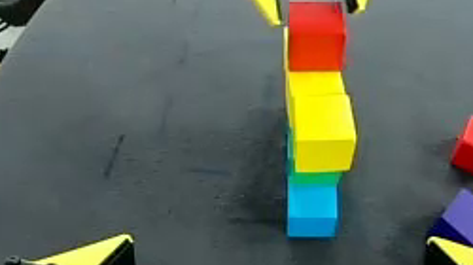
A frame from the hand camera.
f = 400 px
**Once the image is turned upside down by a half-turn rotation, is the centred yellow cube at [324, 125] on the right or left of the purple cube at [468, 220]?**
right

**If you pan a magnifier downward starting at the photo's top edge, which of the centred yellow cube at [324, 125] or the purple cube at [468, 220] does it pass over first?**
the centred yellow cube

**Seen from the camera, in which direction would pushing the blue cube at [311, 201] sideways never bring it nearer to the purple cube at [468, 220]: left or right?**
left

